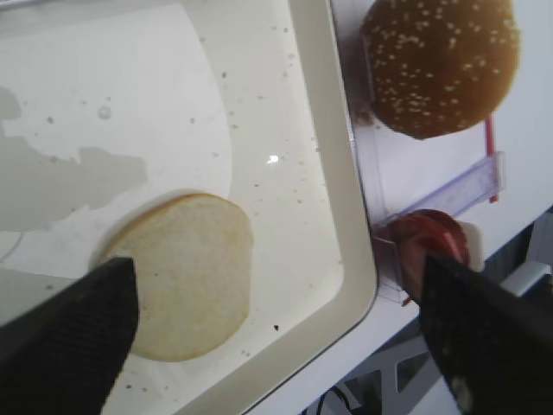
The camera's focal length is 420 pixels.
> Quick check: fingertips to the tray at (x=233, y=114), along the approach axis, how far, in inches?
5.0 in
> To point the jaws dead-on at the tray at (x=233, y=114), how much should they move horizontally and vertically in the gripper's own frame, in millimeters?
24 mm to the left; 23 mm up
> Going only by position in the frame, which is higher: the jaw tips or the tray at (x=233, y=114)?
the tray at (x=233, y=114)
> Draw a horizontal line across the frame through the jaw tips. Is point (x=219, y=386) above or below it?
below
